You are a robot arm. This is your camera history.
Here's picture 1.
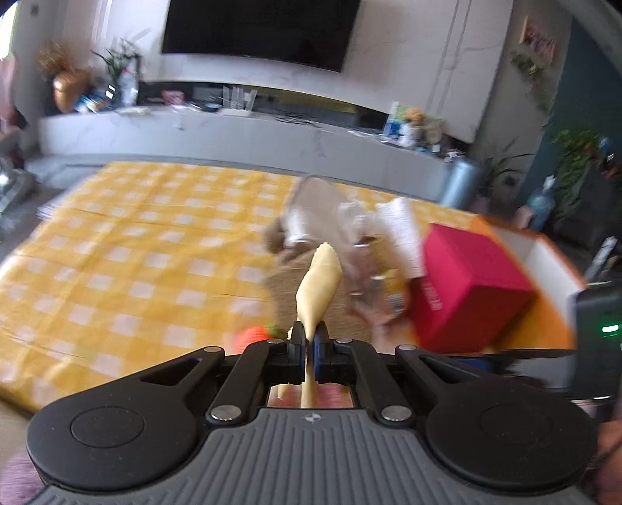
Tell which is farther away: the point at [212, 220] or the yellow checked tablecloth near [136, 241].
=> The point at [212, 220].
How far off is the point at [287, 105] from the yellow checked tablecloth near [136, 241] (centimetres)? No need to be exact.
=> Roughly 173 centimeters.
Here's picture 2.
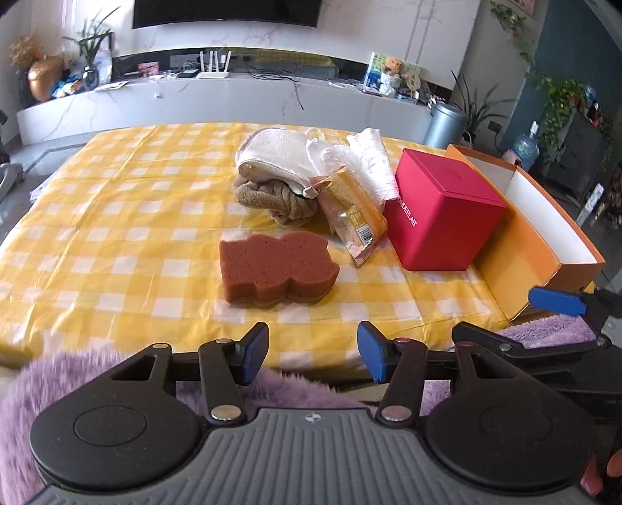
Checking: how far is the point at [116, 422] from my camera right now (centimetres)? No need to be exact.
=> Somewhere near 5 centimeters.
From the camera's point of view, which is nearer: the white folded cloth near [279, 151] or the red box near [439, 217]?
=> I'd say the red box.
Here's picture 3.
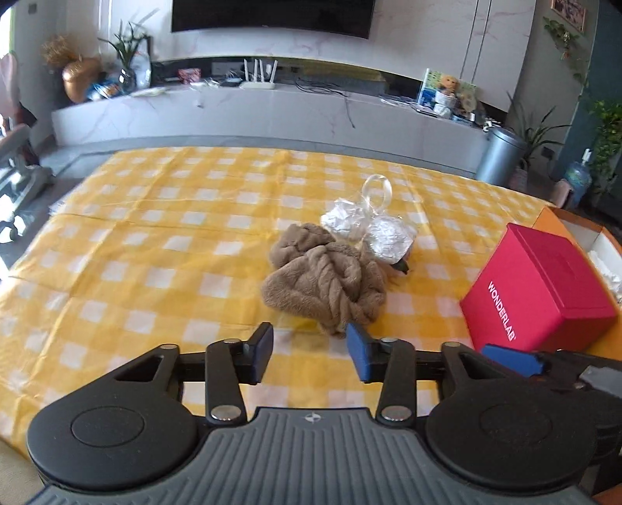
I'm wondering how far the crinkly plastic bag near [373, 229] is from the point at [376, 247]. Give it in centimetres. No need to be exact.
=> 2 centimeters or so.
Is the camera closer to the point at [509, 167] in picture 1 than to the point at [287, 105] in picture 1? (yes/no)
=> no
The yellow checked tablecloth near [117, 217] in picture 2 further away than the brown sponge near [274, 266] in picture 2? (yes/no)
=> yes
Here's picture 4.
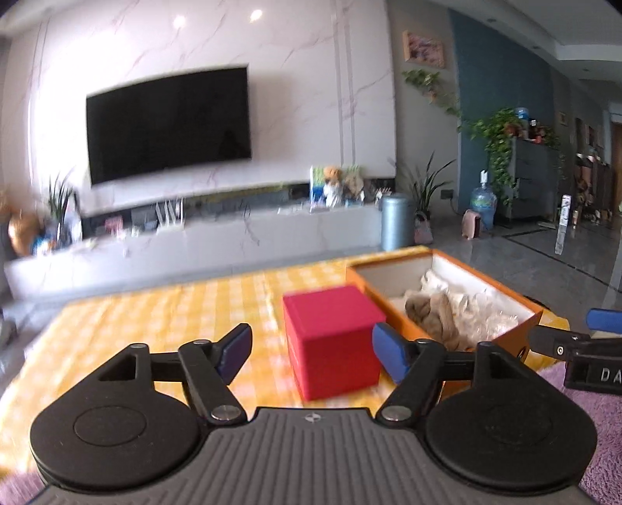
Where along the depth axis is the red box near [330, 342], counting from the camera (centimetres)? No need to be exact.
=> The depth is 30 centimeters.
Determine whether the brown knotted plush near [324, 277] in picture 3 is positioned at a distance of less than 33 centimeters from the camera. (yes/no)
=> yes
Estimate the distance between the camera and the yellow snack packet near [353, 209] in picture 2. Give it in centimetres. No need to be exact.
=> Its depth is about 34 centimeters.
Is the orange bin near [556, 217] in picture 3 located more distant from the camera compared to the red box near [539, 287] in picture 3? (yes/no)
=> yes
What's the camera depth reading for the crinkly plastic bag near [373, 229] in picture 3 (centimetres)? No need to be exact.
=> It's about 31 centimeters away.
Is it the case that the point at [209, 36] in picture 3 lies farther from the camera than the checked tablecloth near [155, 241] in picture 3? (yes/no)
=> yes
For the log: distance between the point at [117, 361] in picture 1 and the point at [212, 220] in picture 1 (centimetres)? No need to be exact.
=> Somewhere around 28 centimeters.
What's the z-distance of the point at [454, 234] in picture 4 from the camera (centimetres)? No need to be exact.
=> It's about 237 centimeters away.
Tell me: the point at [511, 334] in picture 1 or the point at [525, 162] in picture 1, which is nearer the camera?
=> The point at [511, 334] in picture 1, it seems.
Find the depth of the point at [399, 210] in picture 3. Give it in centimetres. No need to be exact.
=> Somewhere near 43 centimeters.
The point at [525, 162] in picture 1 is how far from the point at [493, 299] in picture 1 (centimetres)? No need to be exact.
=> Looks like 269 centimeters.
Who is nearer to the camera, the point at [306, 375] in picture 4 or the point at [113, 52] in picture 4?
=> The nearer one is the point at [306, 375] in picture 4.
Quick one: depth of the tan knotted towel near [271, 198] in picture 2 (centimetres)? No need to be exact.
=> About 33 centimeters from the camera.
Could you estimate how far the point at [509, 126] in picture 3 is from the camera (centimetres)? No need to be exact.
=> The camera is 168 centimeters from the point at [509, 126] in picture 3.
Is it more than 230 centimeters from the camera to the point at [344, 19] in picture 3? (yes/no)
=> no
